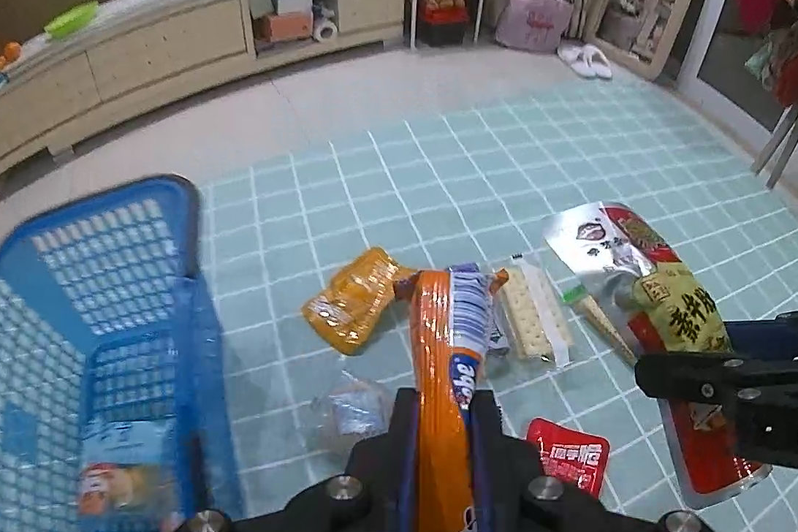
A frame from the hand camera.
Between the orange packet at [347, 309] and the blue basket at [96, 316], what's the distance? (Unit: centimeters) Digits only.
21.1

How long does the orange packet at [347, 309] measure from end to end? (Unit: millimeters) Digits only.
85

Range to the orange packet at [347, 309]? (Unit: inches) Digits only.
13.0

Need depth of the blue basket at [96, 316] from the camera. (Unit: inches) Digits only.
10.9

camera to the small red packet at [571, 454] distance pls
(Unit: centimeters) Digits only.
27.5

